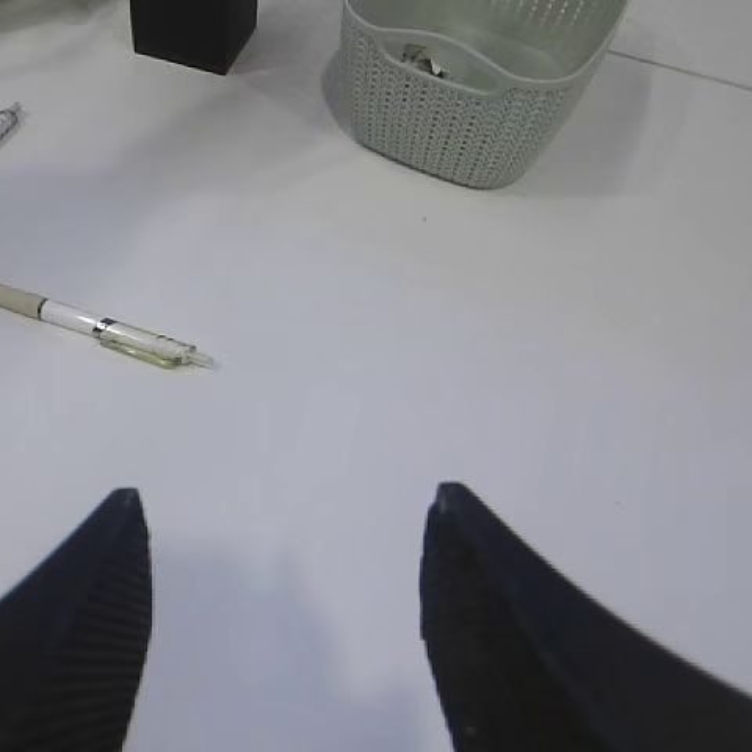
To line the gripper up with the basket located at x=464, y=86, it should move 0.11 metres right and 0.03 metres up.
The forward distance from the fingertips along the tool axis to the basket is 0.35 metres.
